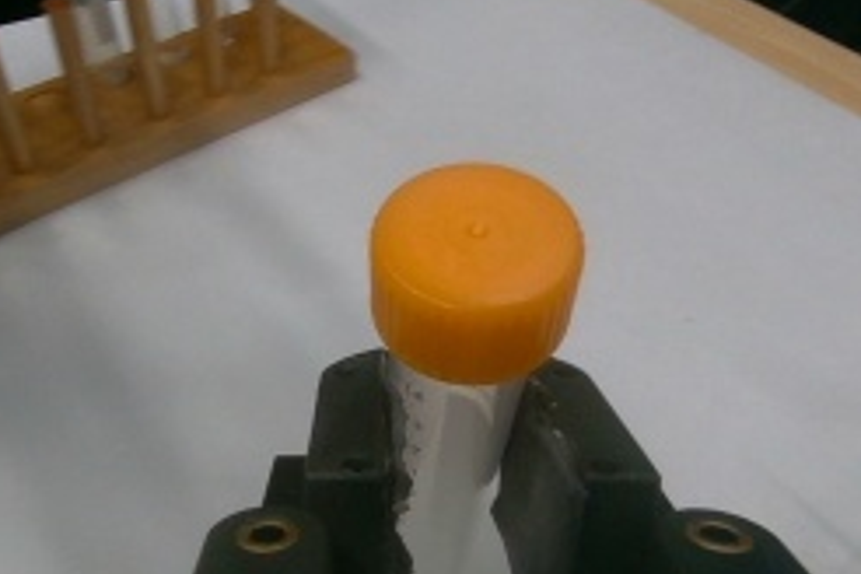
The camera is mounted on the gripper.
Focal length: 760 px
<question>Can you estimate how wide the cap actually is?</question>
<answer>roughly 1.6 centimetres</answer>
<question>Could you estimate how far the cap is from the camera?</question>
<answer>roughly 5.8 centimetres</answer>
